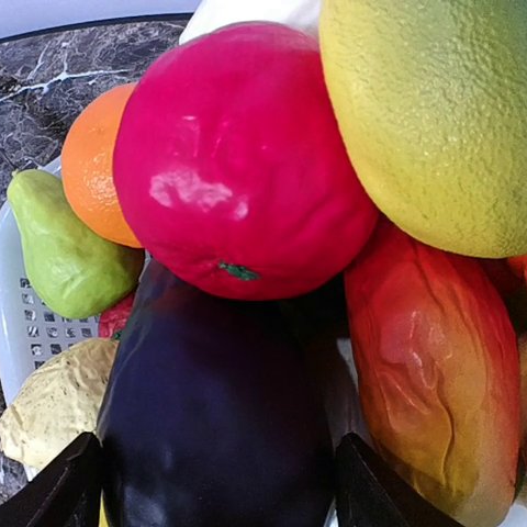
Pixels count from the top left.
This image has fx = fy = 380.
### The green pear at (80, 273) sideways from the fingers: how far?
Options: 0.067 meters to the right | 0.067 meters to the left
0.067 meters to the left

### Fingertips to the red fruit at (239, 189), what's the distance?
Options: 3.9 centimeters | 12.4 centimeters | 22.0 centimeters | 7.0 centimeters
7.0 centimeters

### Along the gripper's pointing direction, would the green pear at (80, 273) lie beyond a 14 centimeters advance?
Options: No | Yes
No

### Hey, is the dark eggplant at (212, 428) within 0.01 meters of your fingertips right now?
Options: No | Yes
No

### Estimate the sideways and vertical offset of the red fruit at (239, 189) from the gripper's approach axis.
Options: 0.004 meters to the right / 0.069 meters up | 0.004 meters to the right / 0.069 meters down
0.004 meters to the right / 0.069 meters up

